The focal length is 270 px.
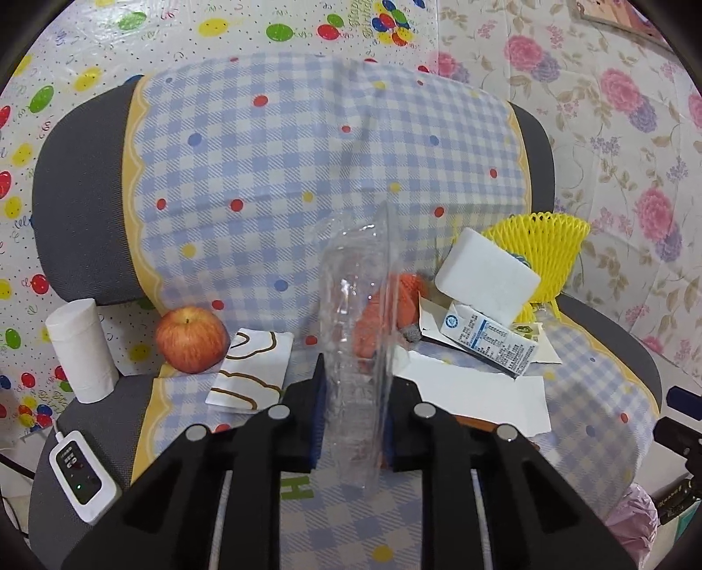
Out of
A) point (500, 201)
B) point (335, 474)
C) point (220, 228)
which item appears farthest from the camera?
point (500, 201)

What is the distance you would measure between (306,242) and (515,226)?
237 mm

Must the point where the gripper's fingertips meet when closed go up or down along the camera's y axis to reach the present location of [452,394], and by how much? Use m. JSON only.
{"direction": "down", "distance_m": 0.054}

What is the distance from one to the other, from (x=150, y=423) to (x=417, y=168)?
408mm

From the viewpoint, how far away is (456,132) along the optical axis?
305 millimetres

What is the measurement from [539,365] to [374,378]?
0.276 m

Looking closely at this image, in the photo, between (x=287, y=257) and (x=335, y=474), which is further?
(x=287, y=257)

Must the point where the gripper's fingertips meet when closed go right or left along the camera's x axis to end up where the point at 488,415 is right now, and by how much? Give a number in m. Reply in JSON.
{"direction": "right", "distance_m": 0.121}

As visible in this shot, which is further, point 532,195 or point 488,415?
point 532,195

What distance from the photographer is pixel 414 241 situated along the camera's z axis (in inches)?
13.32

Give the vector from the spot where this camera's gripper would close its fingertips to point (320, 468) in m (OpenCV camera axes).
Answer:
(-0.021, 0.090, 0.037)

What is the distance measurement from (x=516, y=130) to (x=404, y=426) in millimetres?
496

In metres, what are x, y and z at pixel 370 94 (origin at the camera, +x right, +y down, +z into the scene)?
(0.024, -0.237, 0.253)

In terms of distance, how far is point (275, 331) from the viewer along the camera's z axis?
1.050ft

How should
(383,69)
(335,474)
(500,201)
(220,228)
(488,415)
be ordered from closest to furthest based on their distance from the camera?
(335,474), (488,415), (220,228), (383,69), (500,201)

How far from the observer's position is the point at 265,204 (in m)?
0.244

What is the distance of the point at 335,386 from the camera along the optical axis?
3.79 inches

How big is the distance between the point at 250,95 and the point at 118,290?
257 millimetres

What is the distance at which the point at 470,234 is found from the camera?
0.770ft

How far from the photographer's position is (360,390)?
9.5 centimetres

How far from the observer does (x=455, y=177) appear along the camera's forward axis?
0.319m

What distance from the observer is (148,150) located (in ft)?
0.623

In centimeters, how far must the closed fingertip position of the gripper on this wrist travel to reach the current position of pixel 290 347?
17.6

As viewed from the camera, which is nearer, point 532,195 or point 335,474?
point 335,474

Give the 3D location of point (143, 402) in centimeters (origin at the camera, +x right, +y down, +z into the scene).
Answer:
(-22.0, 11.3, 20.8)

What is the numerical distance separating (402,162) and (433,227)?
0.312 feet

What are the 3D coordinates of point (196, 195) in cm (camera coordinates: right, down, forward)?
(-15.0, -9.8, 22.0)
